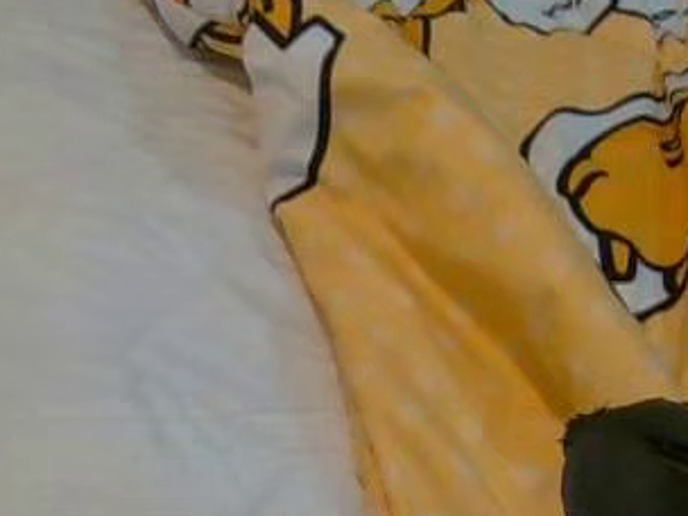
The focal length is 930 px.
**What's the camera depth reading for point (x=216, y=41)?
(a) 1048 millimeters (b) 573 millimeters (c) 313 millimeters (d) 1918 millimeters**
(b)

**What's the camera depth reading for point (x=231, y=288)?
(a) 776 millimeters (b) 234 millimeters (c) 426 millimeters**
(c)

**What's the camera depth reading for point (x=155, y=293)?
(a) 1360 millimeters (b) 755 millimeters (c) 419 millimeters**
(c)

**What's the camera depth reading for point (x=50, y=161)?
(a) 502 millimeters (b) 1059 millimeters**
(a)

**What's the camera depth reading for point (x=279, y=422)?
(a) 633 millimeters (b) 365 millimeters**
(b)

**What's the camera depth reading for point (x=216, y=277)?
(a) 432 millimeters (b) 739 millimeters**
(a)

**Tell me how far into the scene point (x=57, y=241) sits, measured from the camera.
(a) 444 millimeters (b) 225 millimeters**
(a)

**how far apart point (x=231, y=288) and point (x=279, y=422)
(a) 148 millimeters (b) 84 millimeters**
(b)

